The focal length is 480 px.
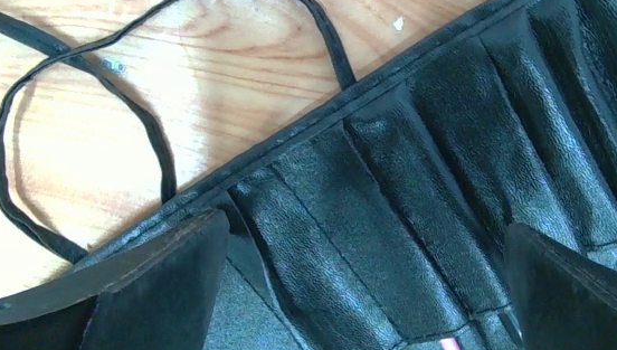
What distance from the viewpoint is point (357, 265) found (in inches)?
6.43

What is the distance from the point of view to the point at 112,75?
14.8 centimetres

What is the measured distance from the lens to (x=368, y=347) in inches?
6.81

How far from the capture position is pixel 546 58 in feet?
0.441

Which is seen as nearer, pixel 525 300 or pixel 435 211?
pixel 525 300

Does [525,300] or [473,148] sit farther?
[473,148]

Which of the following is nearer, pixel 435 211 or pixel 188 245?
pixel 188 245

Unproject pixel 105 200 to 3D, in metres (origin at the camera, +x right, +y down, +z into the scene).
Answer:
(-0.065, 0.008, 0.164)

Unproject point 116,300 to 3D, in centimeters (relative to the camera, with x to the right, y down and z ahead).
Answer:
(-3.3, 2.2, 8.9)

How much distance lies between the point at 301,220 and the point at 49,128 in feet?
0.267

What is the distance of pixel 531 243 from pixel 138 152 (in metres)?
0.119

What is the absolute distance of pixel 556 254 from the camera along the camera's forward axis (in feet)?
0.345

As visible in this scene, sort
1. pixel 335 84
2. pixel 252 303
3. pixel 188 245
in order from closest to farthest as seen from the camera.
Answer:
pixel 188 245 → pixel 335 84 → pixel 252 303

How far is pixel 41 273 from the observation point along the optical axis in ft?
0.577

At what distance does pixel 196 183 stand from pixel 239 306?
0.046m

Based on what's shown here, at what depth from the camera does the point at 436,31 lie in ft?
0.442

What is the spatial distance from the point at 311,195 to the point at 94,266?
70 mm

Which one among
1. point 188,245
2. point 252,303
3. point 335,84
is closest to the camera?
point 188,245

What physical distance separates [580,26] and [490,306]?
0.097 meters

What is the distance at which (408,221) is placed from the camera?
0.512ft

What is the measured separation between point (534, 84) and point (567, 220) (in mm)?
48

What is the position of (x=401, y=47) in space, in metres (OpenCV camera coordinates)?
(0.027, -0.037, 0.138)

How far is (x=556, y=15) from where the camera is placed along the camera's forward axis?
0.424 feet
